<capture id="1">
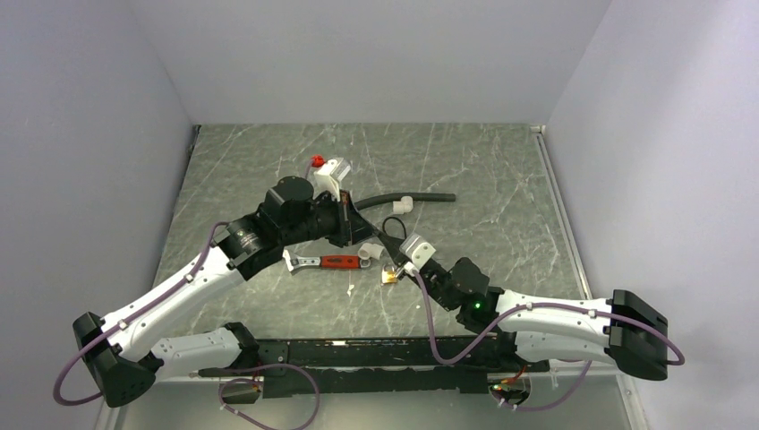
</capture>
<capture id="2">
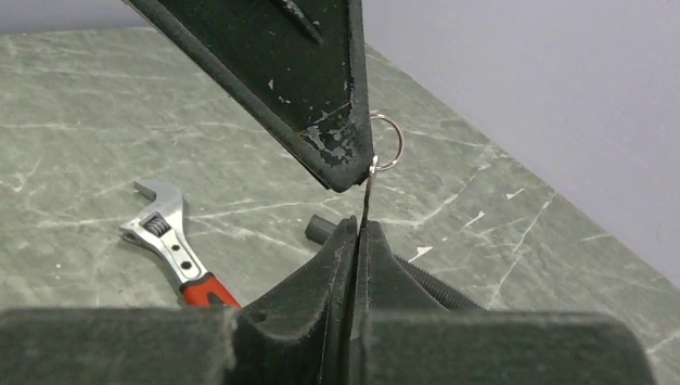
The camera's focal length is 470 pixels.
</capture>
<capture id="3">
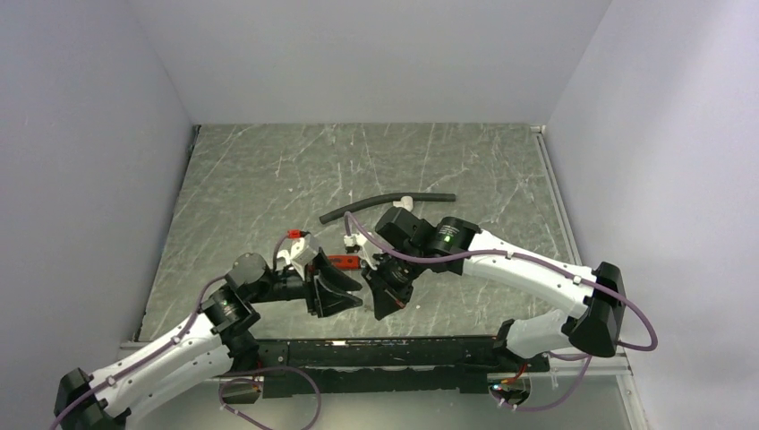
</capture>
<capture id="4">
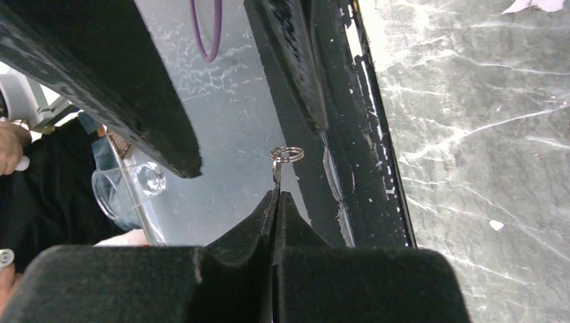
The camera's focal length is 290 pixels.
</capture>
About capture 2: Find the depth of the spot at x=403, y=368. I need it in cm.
Approximately 3.1 cm

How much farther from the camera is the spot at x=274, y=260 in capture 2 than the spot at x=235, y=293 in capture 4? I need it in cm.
39.7 cm

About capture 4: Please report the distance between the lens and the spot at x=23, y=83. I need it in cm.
Approximately 70.2 cm

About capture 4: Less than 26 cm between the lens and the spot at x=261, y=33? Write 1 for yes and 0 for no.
0

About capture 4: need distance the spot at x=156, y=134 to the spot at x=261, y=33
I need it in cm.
Approximately 28.6 cm

